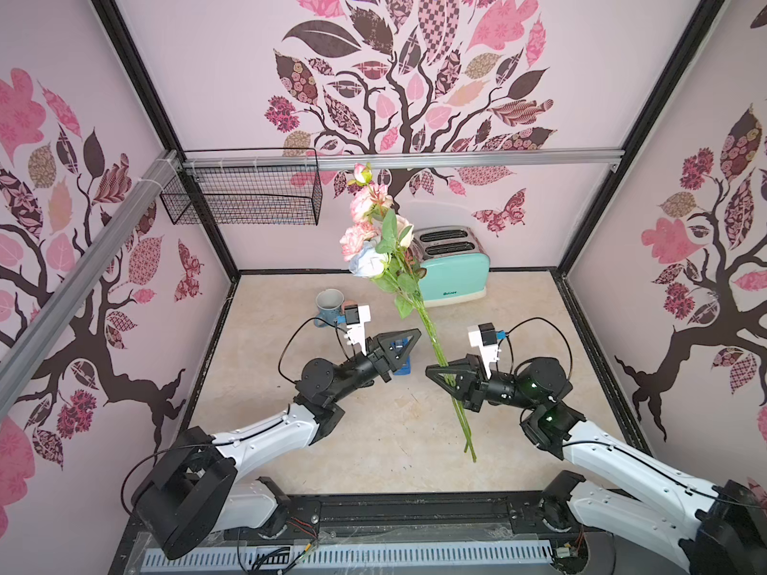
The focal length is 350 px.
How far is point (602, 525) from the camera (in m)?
0.594
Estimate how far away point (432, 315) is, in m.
1.105
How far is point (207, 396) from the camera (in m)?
0.939
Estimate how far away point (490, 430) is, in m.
0.880
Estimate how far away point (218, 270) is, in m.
1.187
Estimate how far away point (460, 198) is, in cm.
107.4
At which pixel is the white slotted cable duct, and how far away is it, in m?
(182, 560), 0.710 m
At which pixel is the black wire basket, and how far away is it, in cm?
(191, 196), 98.0 cm
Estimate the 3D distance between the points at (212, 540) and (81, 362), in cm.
44.6
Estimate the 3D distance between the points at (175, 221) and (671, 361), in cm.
125.7
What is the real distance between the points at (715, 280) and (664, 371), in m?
0.270
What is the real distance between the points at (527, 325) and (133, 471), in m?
0.601
